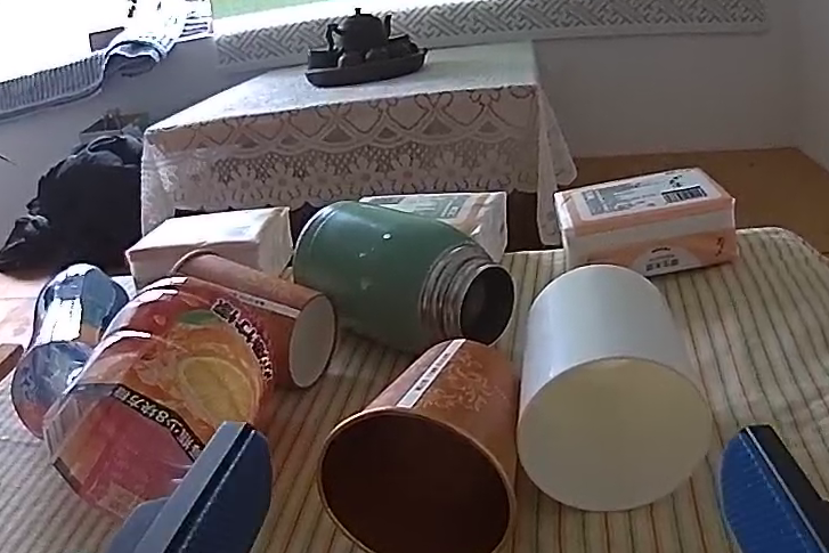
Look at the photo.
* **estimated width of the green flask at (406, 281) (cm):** 8
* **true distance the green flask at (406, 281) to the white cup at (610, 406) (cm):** 15
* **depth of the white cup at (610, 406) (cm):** 25
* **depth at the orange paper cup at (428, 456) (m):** 0.26
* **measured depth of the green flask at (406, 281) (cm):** 36
